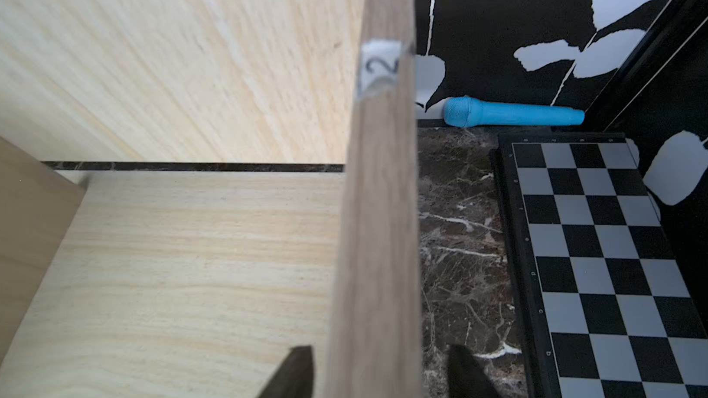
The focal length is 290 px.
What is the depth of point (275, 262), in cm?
16.2
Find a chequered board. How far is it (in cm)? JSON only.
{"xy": [629, 367], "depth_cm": 29.9}
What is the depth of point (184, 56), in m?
0.119
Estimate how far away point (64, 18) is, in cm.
10.8
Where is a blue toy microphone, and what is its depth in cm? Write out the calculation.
Pixel: (467, 111)
Edge pixels: (443, 111), (583, 111)
Span in pixels = 583 - 443 = 140 px
True span ≈ 23.5 cm
Distance = focal length · true span / span in pixels = 290 · 23.5 / 140 = 48.7 cm
